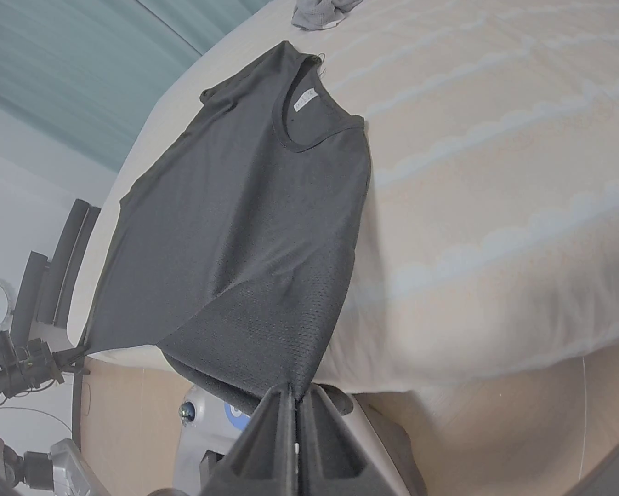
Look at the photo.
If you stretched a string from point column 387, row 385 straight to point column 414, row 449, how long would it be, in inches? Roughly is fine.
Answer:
~17 in.
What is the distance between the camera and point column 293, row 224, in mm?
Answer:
~179 mm.
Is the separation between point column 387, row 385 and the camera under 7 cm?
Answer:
No.
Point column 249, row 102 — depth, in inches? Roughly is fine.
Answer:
~13 in.
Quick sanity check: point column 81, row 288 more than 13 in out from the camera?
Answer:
Yes.
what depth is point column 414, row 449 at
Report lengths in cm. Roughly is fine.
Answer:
~37 cm.
